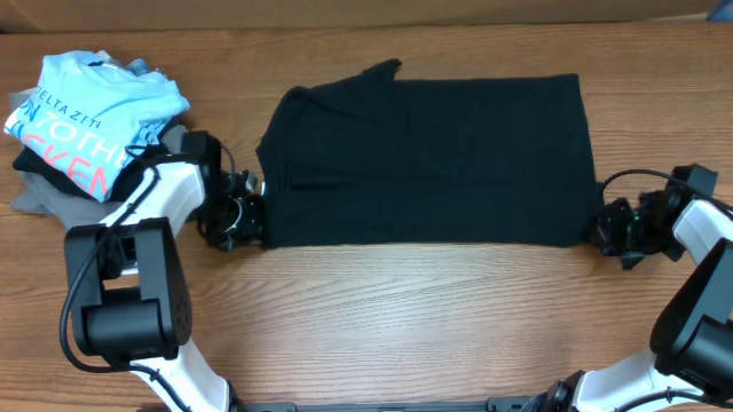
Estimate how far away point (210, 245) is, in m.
0.833
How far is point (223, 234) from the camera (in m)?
0.815
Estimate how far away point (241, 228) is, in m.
0.821
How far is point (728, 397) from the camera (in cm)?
48.2
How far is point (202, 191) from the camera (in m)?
0.672
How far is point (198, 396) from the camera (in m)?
0.605
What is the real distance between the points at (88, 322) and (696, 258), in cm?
62.8
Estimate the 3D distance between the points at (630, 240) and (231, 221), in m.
0.605
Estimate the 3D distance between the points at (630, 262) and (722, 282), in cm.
37.6
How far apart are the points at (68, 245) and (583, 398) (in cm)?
60.9
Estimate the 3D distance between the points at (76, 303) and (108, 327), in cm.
3.6
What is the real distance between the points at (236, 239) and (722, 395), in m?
0.648
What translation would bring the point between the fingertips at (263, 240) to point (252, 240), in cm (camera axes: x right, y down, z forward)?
-0.3, -0.5, -8.1
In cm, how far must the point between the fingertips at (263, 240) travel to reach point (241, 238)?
8.2
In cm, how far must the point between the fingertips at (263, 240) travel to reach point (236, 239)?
9.7
